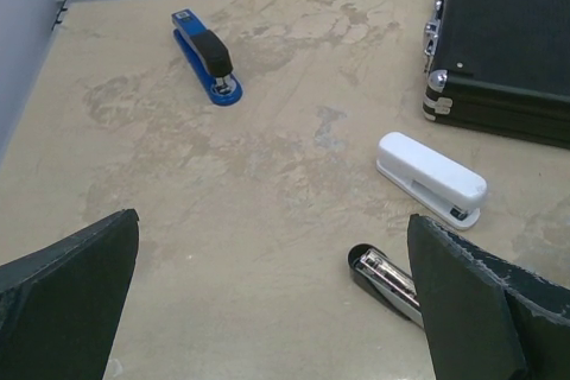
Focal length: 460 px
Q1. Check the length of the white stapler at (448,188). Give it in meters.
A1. 0.100m.

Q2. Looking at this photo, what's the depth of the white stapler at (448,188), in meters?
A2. 0.379m.

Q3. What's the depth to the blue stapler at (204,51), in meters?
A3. 0.484m.

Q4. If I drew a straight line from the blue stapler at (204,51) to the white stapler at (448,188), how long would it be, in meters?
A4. 0.278m.

